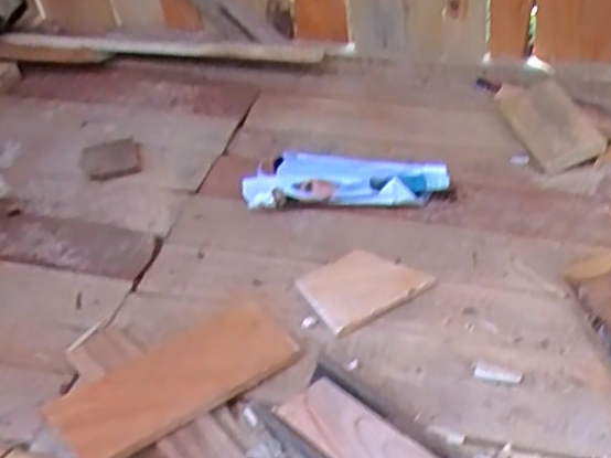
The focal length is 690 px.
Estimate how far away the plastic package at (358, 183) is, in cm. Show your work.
Opposite edges: (240, 182), (449, 178)
True size ≈ 27.7 cm
Size in pixels = √((449 - 240)² + (182 - 178)²) = 209 px
Distance = focal length × true size / size in pixels = 690 × 27.7 / 209 = 91.4 cm
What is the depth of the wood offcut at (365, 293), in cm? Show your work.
Opposite edges: (332, 333), (434, 277)
True size ≈ 13.6 cm
Size in pixels = √((434 - 332)² + (333 - 277)²) = 116 px
Distance = focal length × true size / size in pixels = 690 × 13.6 / 116 = 80.9 cm
